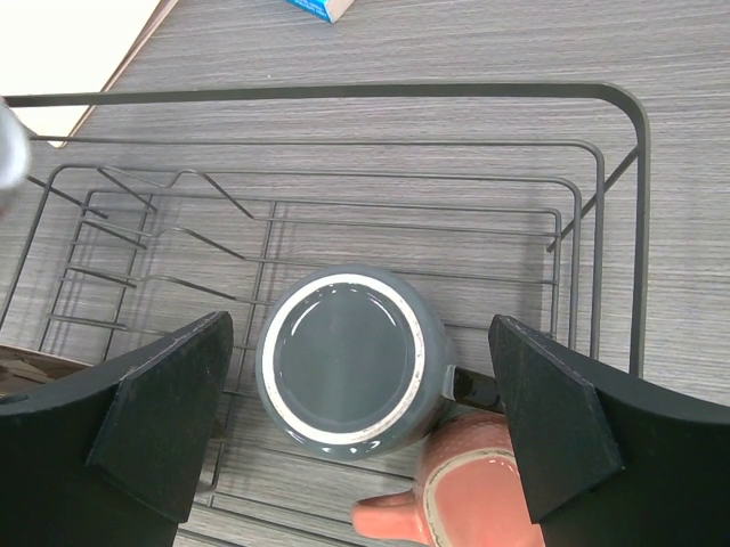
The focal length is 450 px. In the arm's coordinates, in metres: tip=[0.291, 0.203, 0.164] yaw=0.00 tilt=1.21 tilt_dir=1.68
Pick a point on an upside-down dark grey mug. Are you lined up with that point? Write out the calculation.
Upside-down dark grey mug: at (348, 365)
Spot straight below the gripper: (384, 345)
Offset right in the picture ≈ -0.016 m
Offset up in the picture ≈ -0.008 m
Picture right, in the arm's axes = (cos(yaw), sin(yaw)) = (cos(0.00), sin(0.00)) = (1.000, 0.000)
Picture up, in the arm's axes = (-sin(yaw), cos(yaw)) = (0.000, 1.000)
Move = offset right · picture right + offset up · picture up = -0.016 · (1.000, 0.000) + (-0.008) · (0.000, 1.000) = (-0.016, -0.008) m
New position = tip + move = (0.291, 0.203) + (-0.016, -0.008) = (0.275, 0.195) m
Distance to move = √((-0.016)² + (-0.008)²) = 0.018 m
Lined up (within 0.02 m)? 0.018 < 0.02, so yes
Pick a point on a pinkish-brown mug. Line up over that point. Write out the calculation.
Pinkish-brown mug: at (485, 490)
Spot straight below the gripper: (384, 345)
Offset right in the picture ≈ 0.037 m
Offset up in the picture ≈ -0.054 m
Picture right, in the arm's axes = (cos(yaw), sin(yaw)) = (cos(0.00), sin(0.00)) = (1.000, 0.000)
Picture up, in the arm's axes = (-sin(yaw), cos(yaw)) = (0.000, 1.000)
Move = offset right · picture right + offset up · picture up = 0.037 · (1.000, 0.000) + (-0.054) · (0.000, 1.000) = (0.037, -0.054) m
New position = tip + move = (0.291, 0.203) + (0.037, -0.054) = (0.328, 0.149) m
Distance to move = √(0.037² + (-0.054)²) = 0.065 m
Lined up already (within 0.02 m)? 0.065 ≥ 0.02, so no
